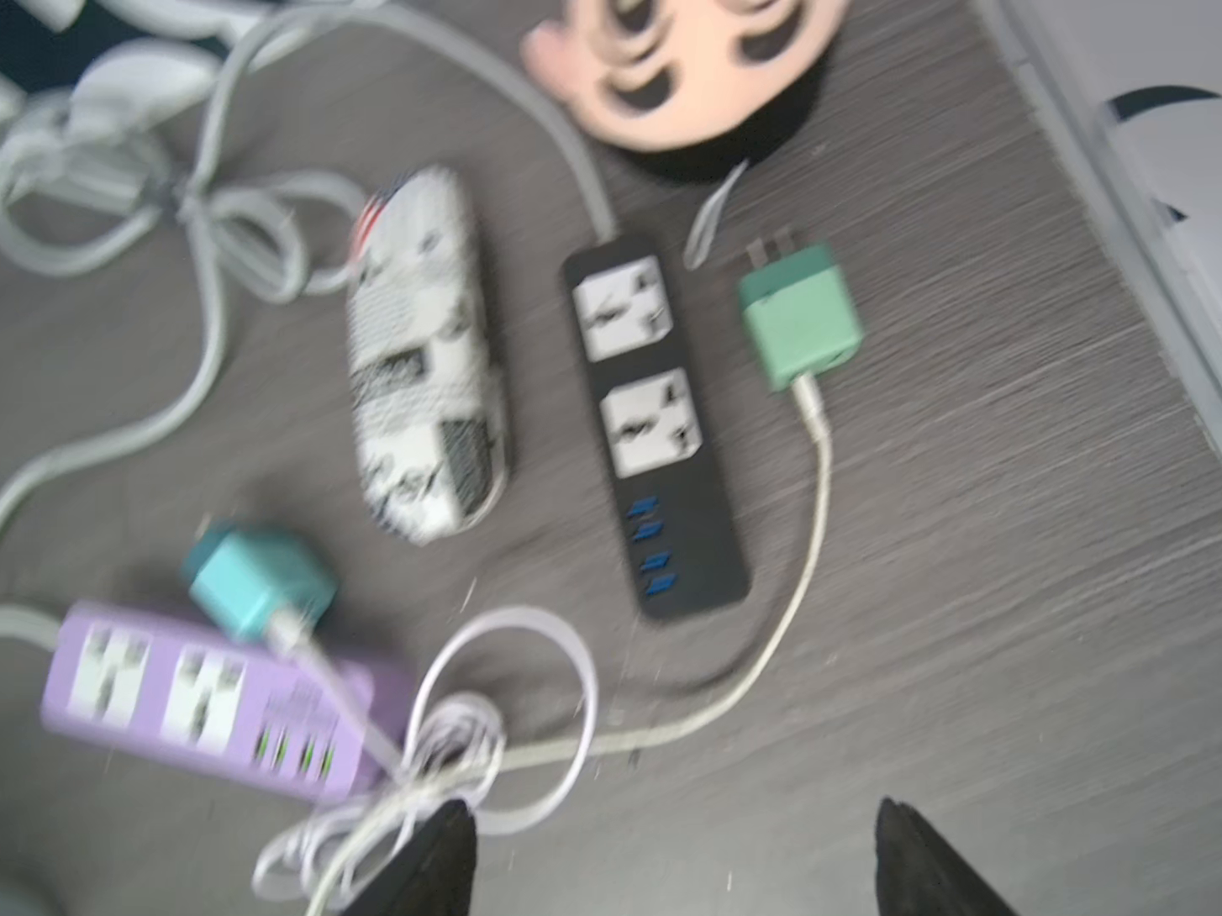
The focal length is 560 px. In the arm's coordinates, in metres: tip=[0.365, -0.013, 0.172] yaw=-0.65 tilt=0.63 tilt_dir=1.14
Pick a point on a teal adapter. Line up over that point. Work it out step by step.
Teal adapter: at (251, 572)
Spot straight below the gripper: (741, 689)
Gap right in the image ≈ -0.206 m
Gap up in the image ≈ 0.044 m
Image right, in the arm's axes = (cos(yaw), sin(yaw)) = (cos(-0.65), sin(-0.65)) = (0.796, -0.605)
Image up, in the arm's axes = (-sin(yaw), cos(yaw)) = (0.605, 0.796)
Move = gap right × image right + gap up × image up = -0.206 × (0.796, -0.605) + 0.044 × (0.605, 0.796) = (-0.137, 0.160) m
New position = tip + move = (0.365, -0.013) + (-0.137, 0.160) = (0.228, 0.147) m
Length of the move = √((-0.137)² + 0.160²) = 0.211 m
Already lined up (within 0.02 m)? 0.211 ≥ 0.02, so no
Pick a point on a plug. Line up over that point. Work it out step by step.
Plug: at (800, 317)
Spot straight below the gripper: (741, 689)
Gap right in the image ≈ 0.028 m
Gap up in the image ≈ 0.150 m
Image right, in the arm's axes = (cos(yaw), sin(yaw)) = (cos(-0.65), sin(-0.65)) = (0.796, -0.605)
Image up, in the arm's axes = (-sin(yaw), cos(yaw)) = (0.605, 0.796)
Move = gap right × image right + gap up × image up = 0.028 × (0.796, -0.605) + 0.150 × (0.605, 0.796) = (0.113, 0.102) m
New position = tip + move = (0.365, -0.013) + (0.113, 0.102) = (0.478, 0.089) m
Length of the move = √(0.113² + 0.102²) = 0.152 m
Already lined up (within 0.02 m)? 0.152 ≥ 0.02, so no
